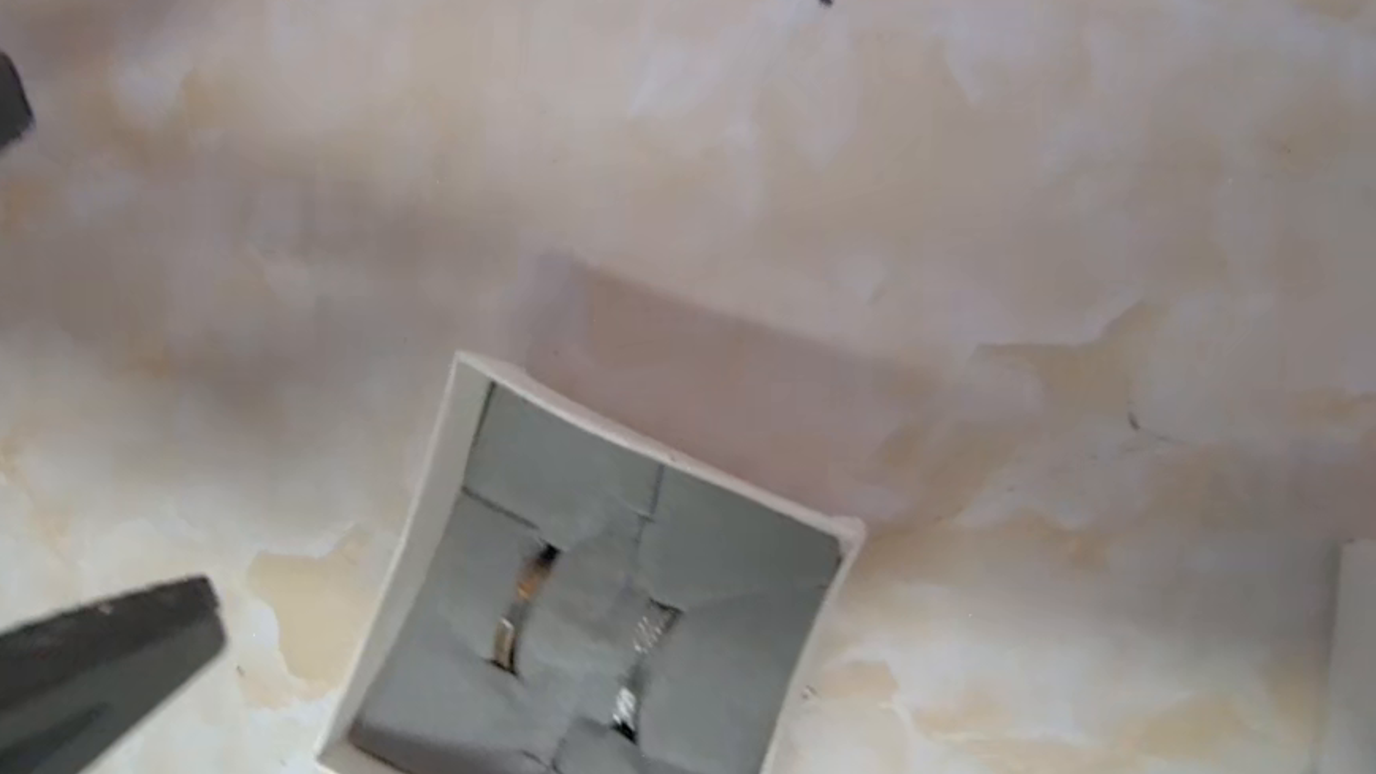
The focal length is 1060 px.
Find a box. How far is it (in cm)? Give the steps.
Location: (605, 600)
Opposite edges: (380, 599), (773, 746)
Span in pixels = sqrt((773 - 380)^2 + (746 - 599)^2) = 420 px
Real span ≈ 8.0 cm
Depth = focal length * real span / span in pixels = 1060 * 8.0 / 420 = 20.2 cm
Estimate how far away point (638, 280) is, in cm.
20.6
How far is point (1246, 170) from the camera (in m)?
0.173
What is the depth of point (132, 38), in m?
0.253
